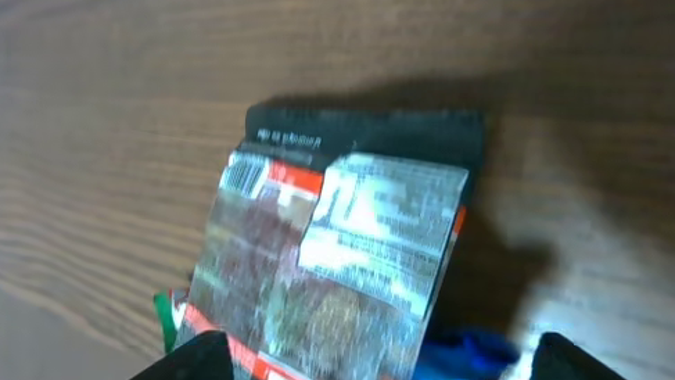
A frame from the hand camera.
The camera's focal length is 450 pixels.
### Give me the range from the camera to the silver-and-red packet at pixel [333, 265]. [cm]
It's 14 centimeters away.

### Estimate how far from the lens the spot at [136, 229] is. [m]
0.25 meters, roughly.

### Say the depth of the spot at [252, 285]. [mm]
Somewhere near 161 millimeters.

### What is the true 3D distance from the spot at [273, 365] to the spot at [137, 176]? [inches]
Straight line: 6 inches.

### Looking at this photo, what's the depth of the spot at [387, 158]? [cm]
The spot at [387, 158] sits about 14 centimeters away.

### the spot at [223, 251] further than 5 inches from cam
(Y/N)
Y

